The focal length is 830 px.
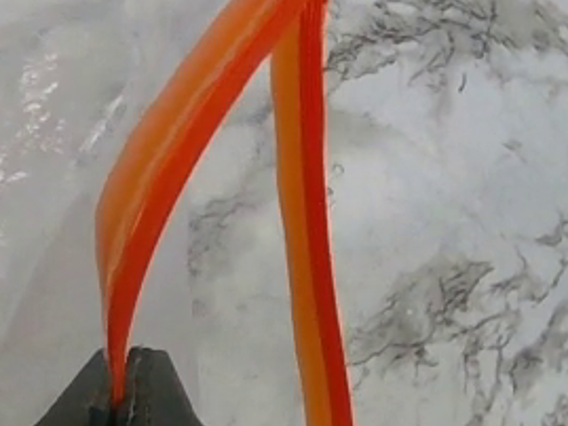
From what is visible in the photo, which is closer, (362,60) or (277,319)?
(277,319)

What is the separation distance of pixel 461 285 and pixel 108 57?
191 mm

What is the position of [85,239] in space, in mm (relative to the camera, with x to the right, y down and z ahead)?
(-71, 9, 292)

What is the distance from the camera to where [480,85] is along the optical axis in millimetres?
428

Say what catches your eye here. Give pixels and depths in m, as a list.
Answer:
- orange zip strip (180, 150): 0.132 m

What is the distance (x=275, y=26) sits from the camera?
0.142m

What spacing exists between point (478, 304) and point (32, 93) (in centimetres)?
22.5

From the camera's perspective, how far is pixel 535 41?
46.7 centimetres

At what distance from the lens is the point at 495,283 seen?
0.407m

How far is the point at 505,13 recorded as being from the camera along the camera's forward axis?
45.5cm

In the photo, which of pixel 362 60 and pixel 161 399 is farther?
pixel 362 60

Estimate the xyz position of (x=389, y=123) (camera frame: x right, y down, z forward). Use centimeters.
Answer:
(4.6, -3.9, 38.0)

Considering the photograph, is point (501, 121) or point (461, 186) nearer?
point (461, 186)

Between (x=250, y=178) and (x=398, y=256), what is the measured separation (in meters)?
0.083

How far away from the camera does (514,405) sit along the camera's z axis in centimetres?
39.9

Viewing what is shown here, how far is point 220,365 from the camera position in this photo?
29.7 centimetres

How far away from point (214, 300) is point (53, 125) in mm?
86

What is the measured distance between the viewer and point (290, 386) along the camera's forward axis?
12.44 inches
